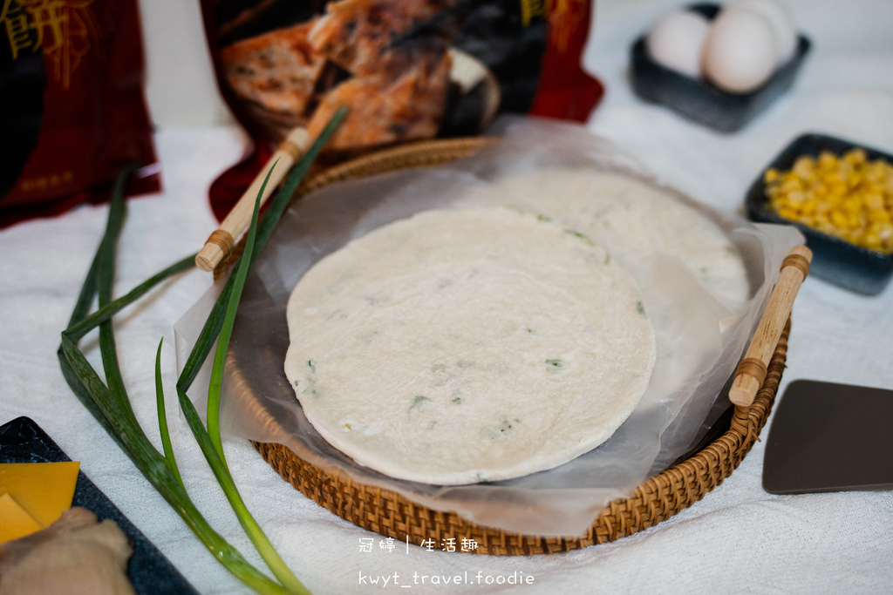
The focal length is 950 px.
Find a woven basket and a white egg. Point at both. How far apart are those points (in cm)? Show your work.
Woven basket: pixel (490, 539), depth ≈ 39.9 cm
White egg: pixel (739, 51), depth ≈ 62.6 cm
Offset in the image plane ≈ 31.7 cm
Depth offset = 62.6 − 39.9 = 22.7 cm
Total distance = √(offset in the image plane² + depth offset²) = √(31.7² + 22.7²) = 39.0 cm
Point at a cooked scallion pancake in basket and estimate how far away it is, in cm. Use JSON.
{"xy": [467, 346], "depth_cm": 44.5}
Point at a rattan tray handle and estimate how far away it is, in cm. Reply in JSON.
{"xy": [770, 327], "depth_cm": 43.0}
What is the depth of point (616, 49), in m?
0.78
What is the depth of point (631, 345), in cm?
44.7
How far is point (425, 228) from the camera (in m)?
0.52
